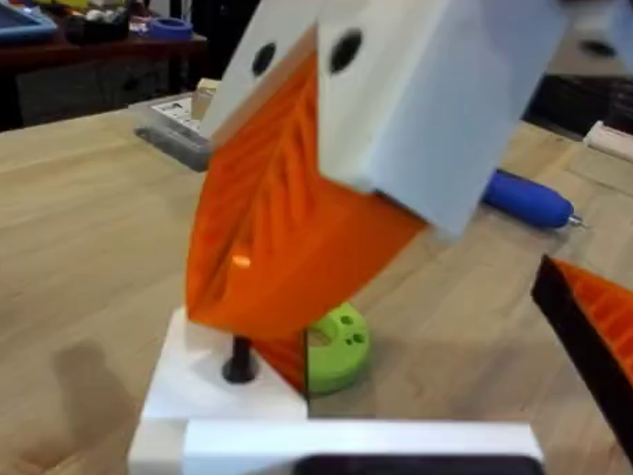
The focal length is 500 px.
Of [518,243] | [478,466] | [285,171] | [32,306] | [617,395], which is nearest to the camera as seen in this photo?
[478,466]

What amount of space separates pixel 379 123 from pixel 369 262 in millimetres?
36

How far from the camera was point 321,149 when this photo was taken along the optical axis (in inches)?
4.62

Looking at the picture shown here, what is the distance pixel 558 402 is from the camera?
36.5cm

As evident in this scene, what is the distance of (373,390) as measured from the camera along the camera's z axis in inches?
13.65

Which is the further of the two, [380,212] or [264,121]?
[264,121]

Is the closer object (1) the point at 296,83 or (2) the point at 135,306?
(1) the point at 296,83

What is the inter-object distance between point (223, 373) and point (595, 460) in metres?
0.332

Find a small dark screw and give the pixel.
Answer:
(238,364)

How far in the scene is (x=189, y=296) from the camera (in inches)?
6.08

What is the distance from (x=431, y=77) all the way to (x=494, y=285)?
0.399 metres

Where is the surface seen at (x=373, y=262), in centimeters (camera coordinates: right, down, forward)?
(1.4, 0.6, 12.6)

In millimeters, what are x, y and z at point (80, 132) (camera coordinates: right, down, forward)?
(-278, -123, 586)

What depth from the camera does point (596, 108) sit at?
1.719m

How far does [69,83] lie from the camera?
2.438 meters

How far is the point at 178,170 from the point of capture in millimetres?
551

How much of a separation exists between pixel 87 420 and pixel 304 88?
0.815 ft

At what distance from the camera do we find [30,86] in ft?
7.633
